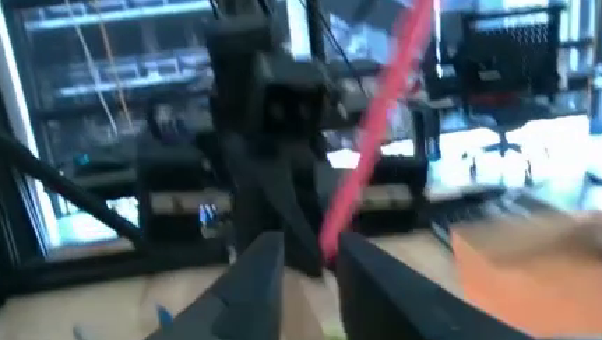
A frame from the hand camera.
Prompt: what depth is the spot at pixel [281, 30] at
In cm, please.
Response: 34.4

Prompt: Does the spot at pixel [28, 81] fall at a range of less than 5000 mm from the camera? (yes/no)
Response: yes

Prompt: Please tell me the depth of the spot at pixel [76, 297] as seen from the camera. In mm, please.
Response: 567

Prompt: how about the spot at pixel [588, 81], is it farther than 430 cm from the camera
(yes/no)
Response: no

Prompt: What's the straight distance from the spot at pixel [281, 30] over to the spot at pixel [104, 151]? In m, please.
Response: 0.864

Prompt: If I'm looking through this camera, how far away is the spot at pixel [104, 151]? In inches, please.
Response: 42.1

